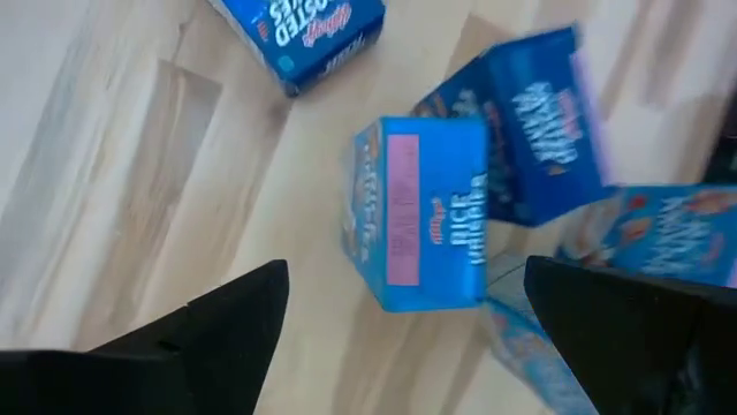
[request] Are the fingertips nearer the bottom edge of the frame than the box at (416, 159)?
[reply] yes
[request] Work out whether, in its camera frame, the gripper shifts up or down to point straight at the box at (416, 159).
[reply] up
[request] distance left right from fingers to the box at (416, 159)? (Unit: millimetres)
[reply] 5mm to the right
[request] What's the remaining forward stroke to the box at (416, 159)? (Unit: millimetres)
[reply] 31mm
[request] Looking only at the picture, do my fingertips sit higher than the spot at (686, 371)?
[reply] yes
